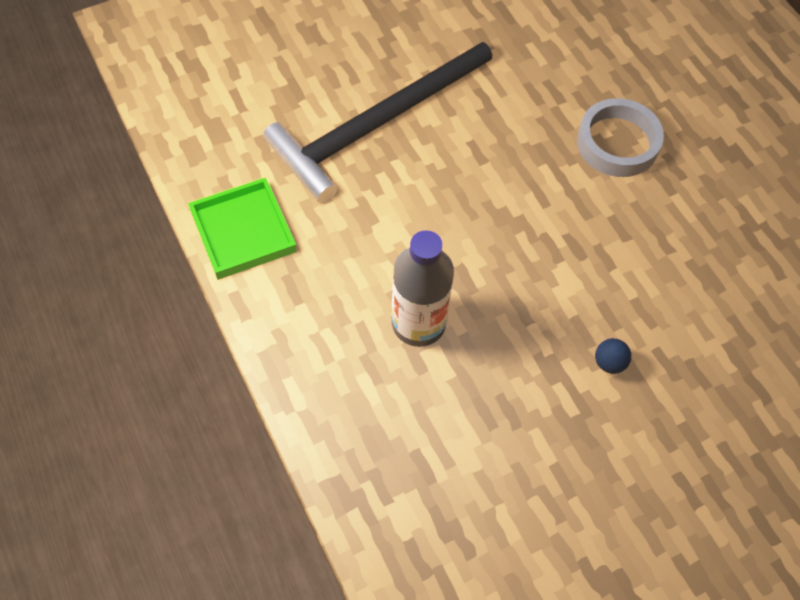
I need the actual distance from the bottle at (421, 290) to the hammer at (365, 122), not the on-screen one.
About 29.3 cm

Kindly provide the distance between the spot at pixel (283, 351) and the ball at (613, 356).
About 34.0 cm

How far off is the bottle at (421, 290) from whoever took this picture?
About 90.3 cm

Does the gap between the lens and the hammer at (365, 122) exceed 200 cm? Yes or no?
No

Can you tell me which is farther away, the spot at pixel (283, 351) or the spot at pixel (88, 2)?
The spot at pixel (88, 2)

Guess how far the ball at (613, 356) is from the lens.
About 96.9 cm

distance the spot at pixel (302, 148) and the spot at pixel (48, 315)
About 116.3 cm

